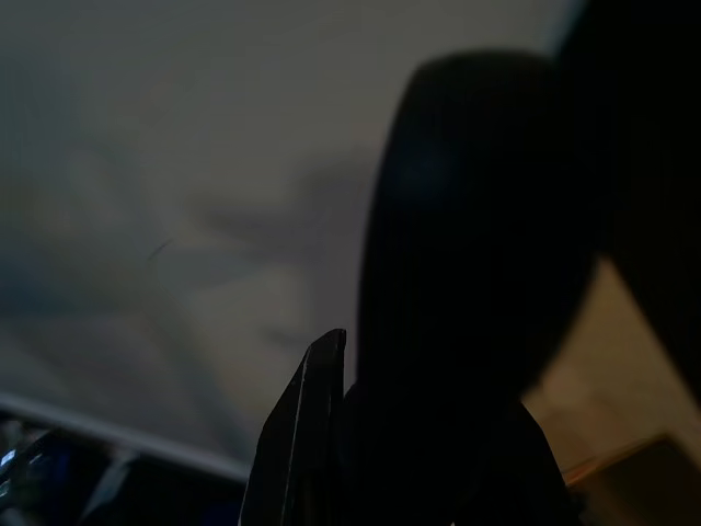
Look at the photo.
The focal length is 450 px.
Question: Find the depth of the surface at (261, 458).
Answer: ~7.0 cm

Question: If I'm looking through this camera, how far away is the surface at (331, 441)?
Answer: ~7.4 cm

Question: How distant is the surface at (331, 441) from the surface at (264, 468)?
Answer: ~1.2 cm

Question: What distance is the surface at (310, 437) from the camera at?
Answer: ~7.4 cm

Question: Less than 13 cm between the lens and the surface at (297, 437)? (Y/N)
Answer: Y

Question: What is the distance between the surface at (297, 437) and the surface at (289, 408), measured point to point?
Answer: ~0.8 cm

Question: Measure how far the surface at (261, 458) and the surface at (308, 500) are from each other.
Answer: ~1.0 cm

